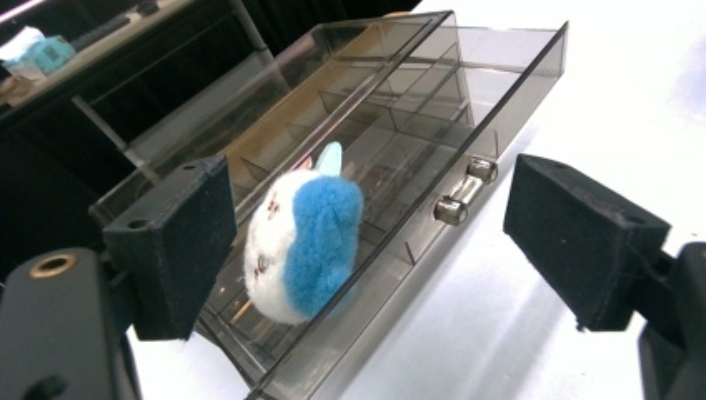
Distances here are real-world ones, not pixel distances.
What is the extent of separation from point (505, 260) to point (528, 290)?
2.2 centimetres

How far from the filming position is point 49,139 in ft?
4.128

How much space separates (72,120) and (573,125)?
157.2 centimetres

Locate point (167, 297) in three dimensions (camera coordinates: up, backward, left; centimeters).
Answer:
(-1.9, -7.1, 3.7)

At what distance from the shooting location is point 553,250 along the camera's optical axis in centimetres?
8.8

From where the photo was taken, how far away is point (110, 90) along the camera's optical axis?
1.352 meters

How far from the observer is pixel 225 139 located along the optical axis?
26.7cm

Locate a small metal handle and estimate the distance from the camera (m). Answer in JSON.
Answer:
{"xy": [462, 192], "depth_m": 0.151}

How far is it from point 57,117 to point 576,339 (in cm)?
161.3

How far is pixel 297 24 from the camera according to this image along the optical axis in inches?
70.06

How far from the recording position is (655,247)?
6.8cm

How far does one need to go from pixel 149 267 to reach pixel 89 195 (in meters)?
1.584

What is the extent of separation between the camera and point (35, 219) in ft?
4.085

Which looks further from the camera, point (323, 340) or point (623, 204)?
point (323, 340)

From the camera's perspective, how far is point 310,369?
0.402 ft

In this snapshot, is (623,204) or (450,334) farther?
(450,334)

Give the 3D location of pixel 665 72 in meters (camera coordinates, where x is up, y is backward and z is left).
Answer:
(0.097, -0.273, -0.239)

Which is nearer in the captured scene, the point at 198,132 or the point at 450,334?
the point at 450,334
